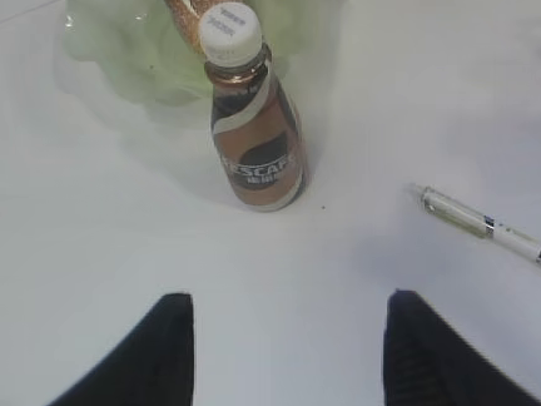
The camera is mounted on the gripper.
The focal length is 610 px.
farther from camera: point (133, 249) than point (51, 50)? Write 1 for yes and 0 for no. 0
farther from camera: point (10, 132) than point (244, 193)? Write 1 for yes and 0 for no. 1
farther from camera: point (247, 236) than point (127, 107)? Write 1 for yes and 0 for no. 0
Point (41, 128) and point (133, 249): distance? 15 cm
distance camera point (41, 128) 51 cm
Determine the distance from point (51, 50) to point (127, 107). 10 cm
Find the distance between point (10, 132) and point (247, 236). 23 cm
